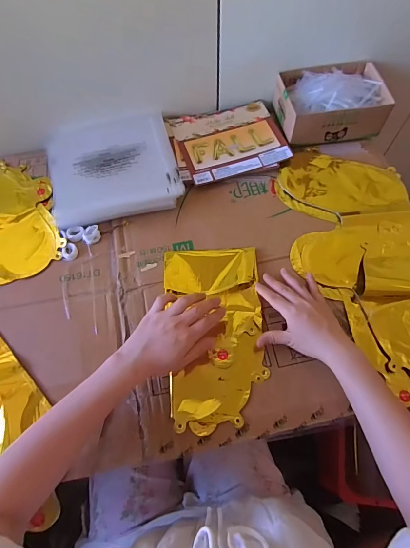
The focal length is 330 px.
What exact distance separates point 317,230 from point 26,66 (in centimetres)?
54.8

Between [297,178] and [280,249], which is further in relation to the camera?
[297,178]

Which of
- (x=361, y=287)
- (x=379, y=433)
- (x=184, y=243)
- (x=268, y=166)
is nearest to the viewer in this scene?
(x=379, y=433)

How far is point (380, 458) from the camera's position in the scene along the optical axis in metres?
0.38

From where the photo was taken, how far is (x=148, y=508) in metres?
0.52

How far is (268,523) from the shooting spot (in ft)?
1.15

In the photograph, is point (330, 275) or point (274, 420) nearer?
point (274, 420)

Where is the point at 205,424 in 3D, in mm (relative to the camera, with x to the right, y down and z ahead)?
(1, 201, 433)

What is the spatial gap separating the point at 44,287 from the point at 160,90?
1.361 ft

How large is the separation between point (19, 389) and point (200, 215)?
0.38m

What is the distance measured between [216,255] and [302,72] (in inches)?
15.91

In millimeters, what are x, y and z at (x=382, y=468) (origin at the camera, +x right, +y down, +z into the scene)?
(208, 227, 377)

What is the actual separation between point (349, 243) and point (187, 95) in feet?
1.37

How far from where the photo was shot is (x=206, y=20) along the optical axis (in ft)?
1.87

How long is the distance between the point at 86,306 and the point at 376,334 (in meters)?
0.44

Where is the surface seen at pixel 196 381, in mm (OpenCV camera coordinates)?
(-12, 152, 457)

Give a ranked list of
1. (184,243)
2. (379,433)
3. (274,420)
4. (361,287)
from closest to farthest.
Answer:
(379,433) → (274,420) → (361,287) → (184,243)

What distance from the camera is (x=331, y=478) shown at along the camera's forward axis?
65.2 cm

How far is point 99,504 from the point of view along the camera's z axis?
0.53 meters

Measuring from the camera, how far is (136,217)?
574mm

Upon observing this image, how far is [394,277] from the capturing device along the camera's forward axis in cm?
49.6

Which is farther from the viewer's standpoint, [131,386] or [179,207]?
[179,207]

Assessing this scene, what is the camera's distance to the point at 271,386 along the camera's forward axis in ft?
1.50
